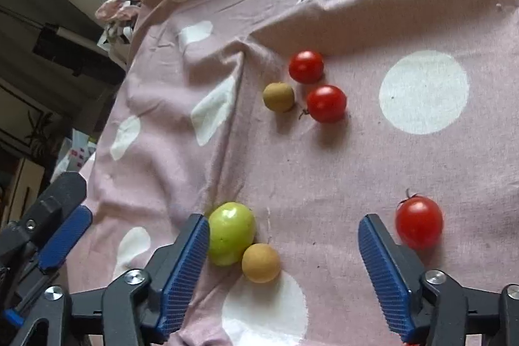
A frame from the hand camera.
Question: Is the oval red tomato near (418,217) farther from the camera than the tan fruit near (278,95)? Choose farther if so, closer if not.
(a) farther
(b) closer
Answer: b

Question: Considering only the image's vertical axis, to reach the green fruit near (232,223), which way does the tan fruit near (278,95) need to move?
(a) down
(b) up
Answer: a

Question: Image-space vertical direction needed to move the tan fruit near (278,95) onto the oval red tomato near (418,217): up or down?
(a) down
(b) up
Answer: a

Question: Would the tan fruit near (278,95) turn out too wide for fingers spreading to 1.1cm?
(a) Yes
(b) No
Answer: a

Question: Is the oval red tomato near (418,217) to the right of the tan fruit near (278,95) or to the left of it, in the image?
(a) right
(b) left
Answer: a

